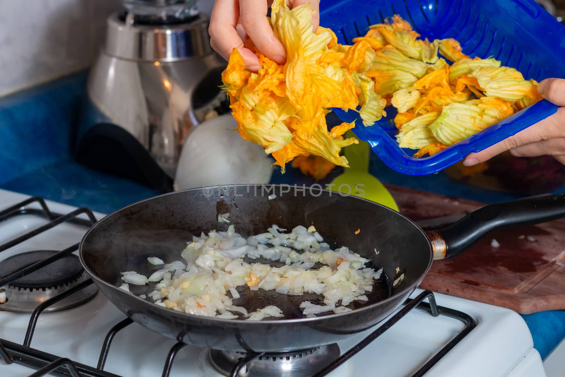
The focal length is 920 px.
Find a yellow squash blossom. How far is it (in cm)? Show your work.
Pixel: (468, 118)
Edge pixels: (432, 132), (510, 103)
Apparent span = sqrt((510 - 432)^2 + (132 - 103)^2) = 83 px
Real span: about 6.5 cm
Depth = focal length * real span / apparent span = 920 * 6.5 / 83 = 72.0 cm
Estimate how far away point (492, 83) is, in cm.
72.3
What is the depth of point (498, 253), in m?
0.743
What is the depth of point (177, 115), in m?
0.835
